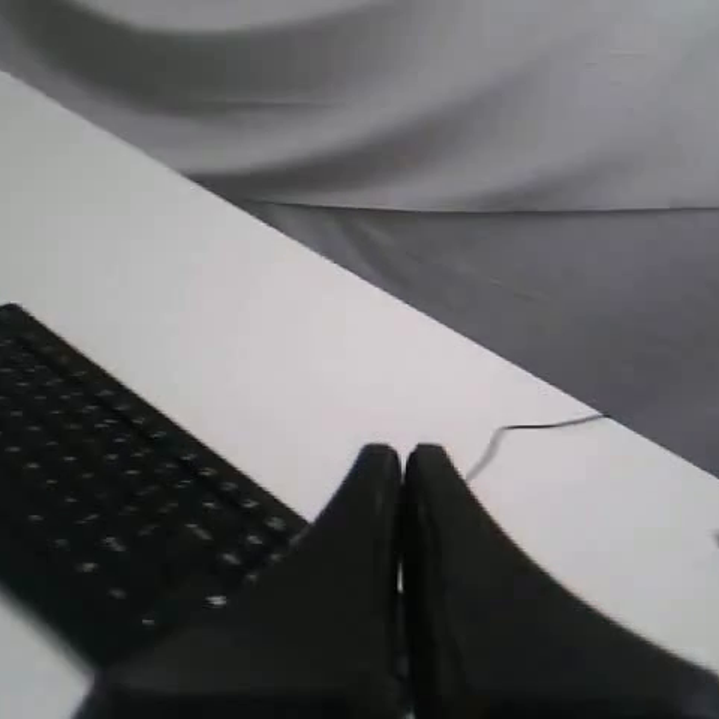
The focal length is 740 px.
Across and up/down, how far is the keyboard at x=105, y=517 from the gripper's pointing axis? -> 6.5 in left and 7.1 in down
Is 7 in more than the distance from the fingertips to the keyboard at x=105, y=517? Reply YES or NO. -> NO
